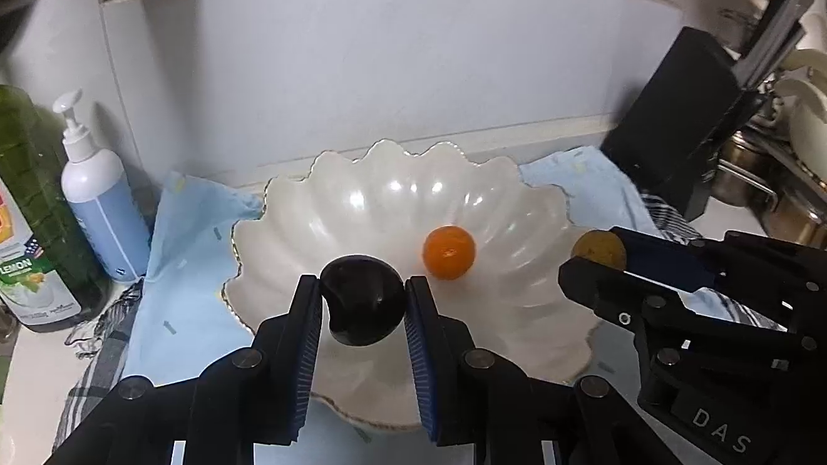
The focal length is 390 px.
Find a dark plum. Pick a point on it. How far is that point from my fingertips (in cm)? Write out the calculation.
Where the fingertips would meet: pixel (361, 289), depth: about 13.1 cm
Dark plum: pixel (362, 300), depth: about 11.0 cm
Ahead = object depth - fingertip depth = 11.0 - 13.1 = -2.1 cm
Right of the fingertips: about 0.0 cm
Down from the fingertips: about -0.2 cm
Straight-line distance = sqrt(ahead^2 + right^2 + down^2) = sqrt((-2.1)^2 + 0.0^2 + (-0.2)^2) = 2.1 cm
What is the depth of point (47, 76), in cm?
24.7
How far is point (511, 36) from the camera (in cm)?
36.9
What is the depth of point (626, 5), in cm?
38.5
